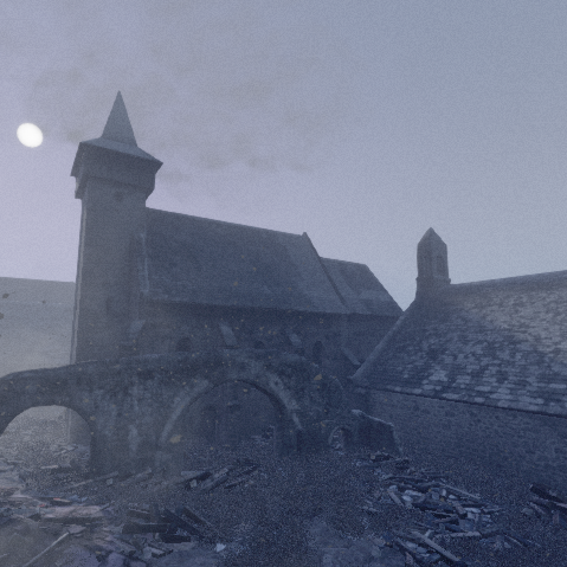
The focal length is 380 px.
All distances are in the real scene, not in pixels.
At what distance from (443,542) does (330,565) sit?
3.16 metres

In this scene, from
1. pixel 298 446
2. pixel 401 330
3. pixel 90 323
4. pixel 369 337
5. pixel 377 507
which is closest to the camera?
pixel 377 507

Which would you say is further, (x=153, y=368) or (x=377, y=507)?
(x=153, y=368)

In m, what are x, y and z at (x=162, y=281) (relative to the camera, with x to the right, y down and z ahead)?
(-6.30, -0.11, 19.15)

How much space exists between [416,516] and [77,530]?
9094 millimetres

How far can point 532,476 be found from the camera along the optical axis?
49.2 feet

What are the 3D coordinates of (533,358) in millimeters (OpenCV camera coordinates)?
(10608, 3224, 17095)

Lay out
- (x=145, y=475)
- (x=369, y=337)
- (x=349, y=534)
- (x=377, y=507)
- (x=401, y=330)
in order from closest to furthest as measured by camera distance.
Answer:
(x=349, y=534) < (x=377, y=507) < (x=145, y=475) < (x=401, y=330) < (x=369, y=337)

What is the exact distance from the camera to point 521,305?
20.3m

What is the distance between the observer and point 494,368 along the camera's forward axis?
17807mm

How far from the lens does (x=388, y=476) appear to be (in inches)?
580

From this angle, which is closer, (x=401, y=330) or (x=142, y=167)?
(x=142, y=167)

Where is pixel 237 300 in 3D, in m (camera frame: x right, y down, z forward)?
(-2.62, 0.93, 20.76)

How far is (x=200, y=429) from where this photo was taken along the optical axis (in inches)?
735

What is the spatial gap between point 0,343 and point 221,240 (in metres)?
25.7

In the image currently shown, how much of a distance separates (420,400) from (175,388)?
12.1m

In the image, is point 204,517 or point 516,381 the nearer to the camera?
point 204,517

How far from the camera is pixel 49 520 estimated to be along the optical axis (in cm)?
906

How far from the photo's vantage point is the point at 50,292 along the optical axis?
49809mm

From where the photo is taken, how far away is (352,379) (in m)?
22.5

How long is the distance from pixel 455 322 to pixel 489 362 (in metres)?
4.16

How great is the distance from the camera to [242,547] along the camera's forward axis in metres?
9.33

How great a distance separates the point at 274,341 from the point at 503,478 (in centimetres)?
1199
